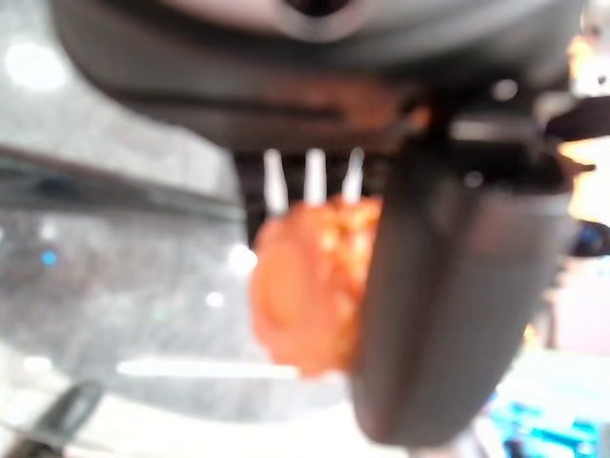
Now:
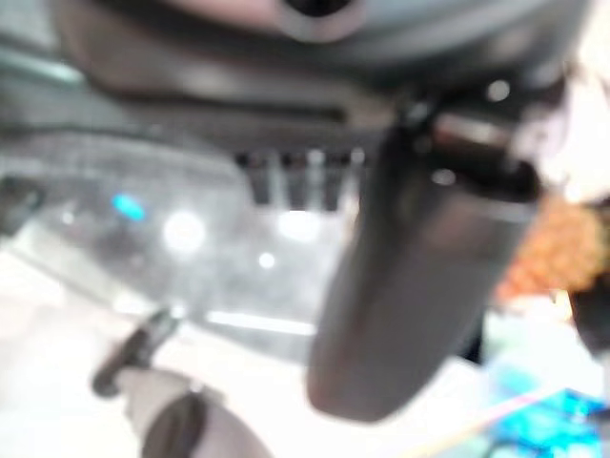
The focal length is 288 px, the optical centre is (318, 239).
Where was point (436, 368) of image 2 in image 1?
on the gripper
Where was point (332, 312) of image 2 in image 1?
on the gripper
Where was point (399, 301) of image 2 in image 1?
on the gripper
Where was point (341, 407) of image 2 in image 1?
on the gripper
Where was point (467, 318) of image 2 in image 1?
on the gripper
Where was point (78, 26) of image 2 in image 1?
on the gripper
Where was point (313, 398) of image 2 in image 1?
on the gripper
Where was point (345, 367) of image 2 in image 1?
on the gripper
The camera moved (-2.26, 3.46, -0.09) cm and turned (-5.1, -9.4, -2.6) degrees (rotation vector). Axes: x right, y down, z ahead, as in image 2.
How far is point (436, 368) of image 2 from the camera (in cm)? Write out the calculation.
In image 1: it moves with the camera, so can't triangulate
Estimated depth ≈ 7.2 cm
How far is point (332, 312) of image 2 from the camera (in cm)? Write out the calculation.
In image 1: it moves with the camera, so can't triangulate
Estimated depth ≈ 8.0 cm
